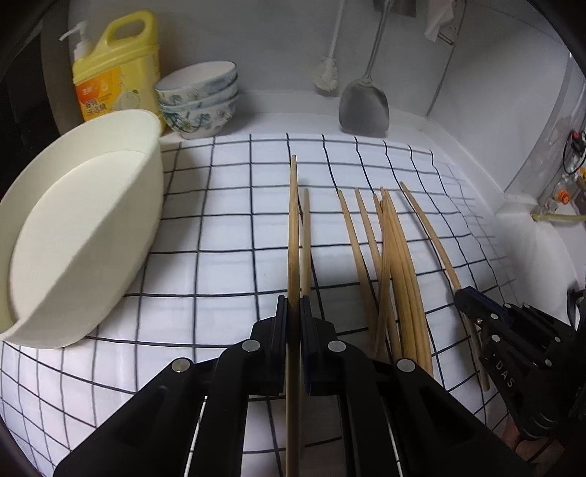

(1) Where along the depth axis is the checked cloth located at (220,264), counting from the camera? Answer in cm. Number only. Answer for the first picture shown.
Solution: 17.5
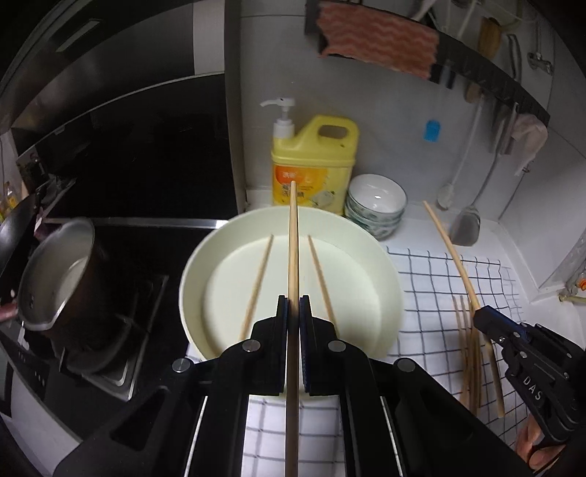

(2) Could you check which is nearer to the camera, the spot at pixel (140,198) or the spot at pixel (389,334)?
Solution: spot at pixel (389,334)
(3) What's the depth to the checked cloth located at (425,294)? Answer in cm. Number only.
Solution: 35.7
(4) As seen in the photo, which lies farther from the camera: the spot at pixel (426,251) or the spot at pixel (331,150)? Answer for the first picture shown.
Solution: spot at pixel (331,150)
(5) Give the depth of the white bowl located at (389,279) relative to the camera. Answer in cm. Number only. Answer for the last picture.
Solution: 30.2
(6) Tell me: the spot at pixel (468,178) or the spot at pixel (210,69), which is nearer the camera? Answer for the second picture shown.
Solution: spot at pixel (210,69)
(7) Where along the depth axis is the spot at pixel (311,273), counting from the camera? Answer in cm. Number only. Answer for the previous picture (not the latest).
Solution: 18.1
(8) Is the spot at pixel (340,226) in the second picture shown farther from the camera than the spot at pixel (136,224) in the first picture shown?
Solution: yes
